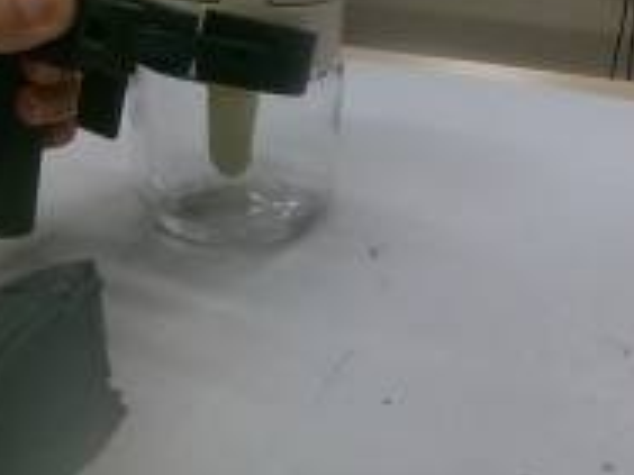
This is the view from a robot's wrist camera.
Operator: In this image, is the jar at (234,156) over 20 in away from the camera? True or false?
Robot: false
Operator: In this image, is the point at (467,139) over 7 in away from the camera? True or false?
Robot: true
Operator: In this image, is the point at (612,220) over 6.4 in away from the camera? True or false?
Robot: true
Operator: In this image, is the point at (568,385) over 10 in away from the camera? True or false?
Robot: false
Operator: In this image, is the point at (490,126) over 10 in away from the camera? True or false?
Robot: true
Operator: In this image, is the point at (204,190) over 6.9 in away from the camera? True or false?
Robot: true
